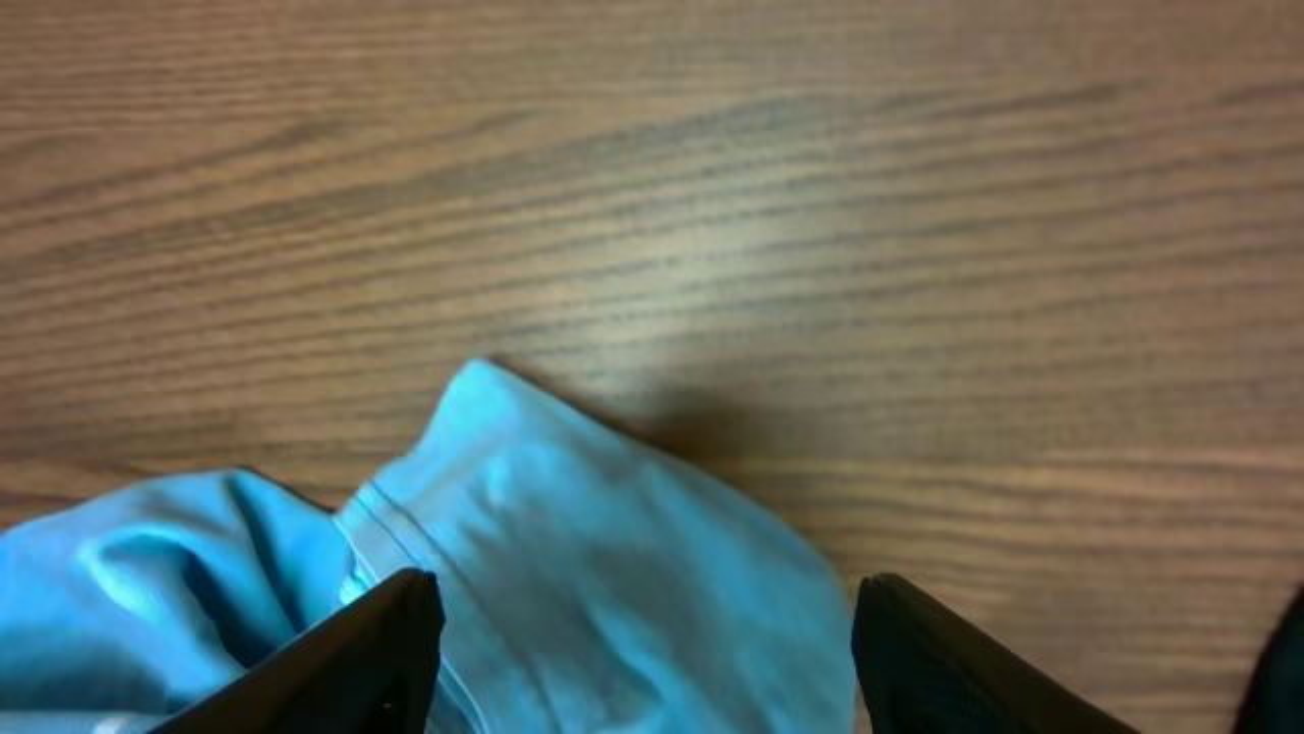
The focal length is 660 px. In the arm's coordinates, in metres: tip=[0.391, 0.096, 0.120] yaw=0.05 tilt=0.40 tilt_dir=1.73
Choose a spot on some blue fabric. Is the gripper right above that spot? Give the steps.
Blue fabric: pixel (648, 614)
Going straight down, the gripper lands at: (663, 475)
Offset right in the picture ≈ -0.003 m
Offset up in the picture ≈ -0.033 m
Picture right, in the arm's axes = (cos(yaw), sin(yaw)) = (cos(0.05), sin(0.05)) = (0.999, 0.050)
Picture up, in the arm's axes = (-sin(yaw), cos(yaw)) = (-0.050, 0.999)
Move = offset right × picture right + offset up × picture up = -0.003 × (0.999, 0.050) + (-0.033) × (-0.050, 0.999) = (-0.001, -0.033) m
New position = tip + move = (0.391, 0.096) + (-0.001, -0.033) = (0.390, 0.063) m
Length of the move = √((-0.001)² + (-0.033)²) = 0.033 m
Lined up (within 0.02 m)? 0.033 ≥ 0.02, so no
